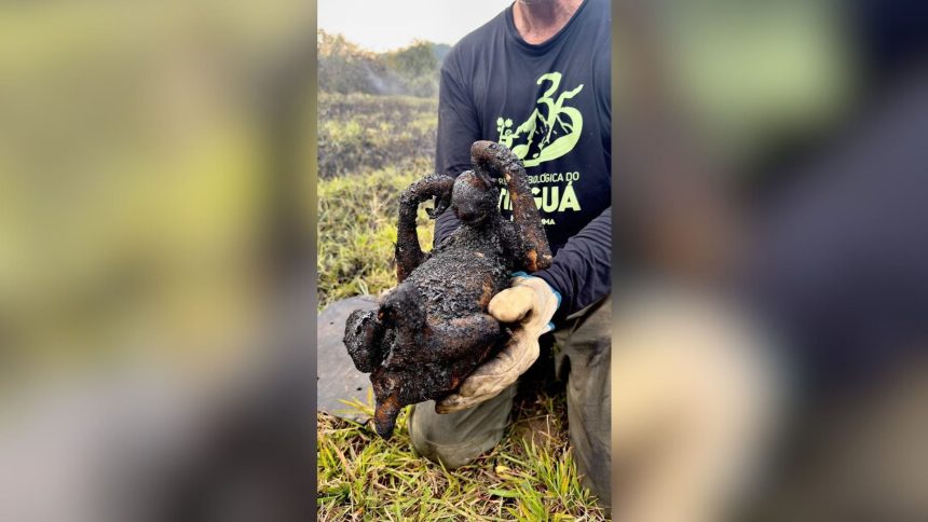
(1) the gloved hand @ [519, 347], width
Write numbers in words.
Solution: one hundred two millimetres
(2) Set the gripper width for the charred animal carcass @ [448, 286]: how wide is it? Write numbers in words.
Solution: two hundred three millimetres
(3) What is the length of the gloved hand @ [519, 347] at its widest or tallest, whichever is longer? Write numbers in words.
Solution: two hundred forty-five millimetres
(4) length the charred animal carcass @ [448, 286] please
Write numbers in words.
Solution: four hundred sixty-two millimetres
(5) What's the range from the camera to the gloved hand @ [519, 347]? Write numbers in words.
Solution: nine hundred sixty-four millimetres
